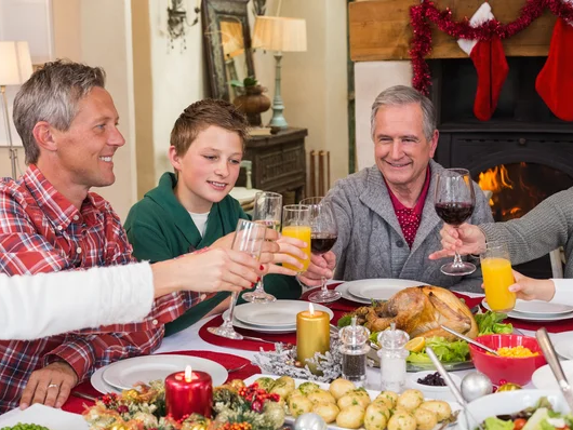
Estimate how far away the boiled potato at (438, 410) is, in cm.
124.8
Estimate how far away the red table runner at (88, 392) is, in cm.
160.8
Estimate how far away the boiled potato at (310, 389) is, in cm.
133.5
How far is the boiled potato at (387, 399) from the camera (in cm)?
127.7
